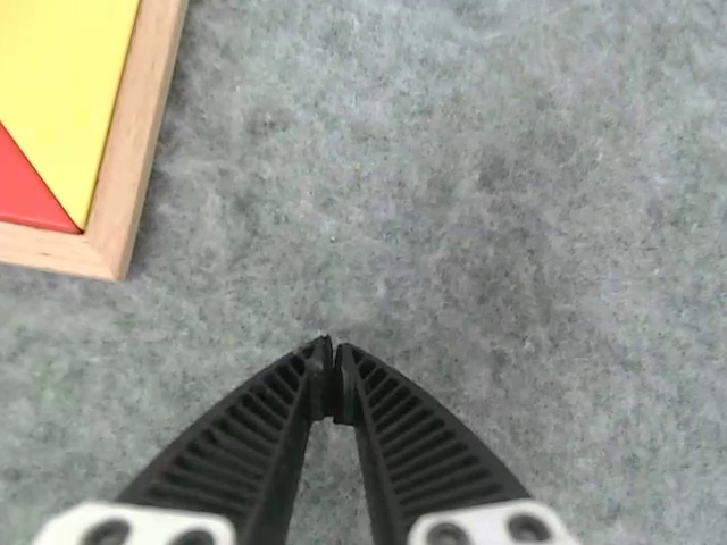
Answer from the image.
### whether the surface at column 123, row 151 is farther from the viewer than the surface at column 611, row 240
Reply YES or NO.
NO

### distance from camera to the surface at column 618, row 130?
17.7 cm

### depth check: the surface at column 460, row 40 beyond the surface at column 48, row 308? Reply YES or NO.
YES

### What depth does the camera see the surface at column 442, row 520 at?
7.4 cm

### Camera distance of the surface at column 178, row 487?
8.0 cm

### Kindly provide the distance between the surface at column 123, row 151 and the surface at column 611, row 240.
15.1 cm

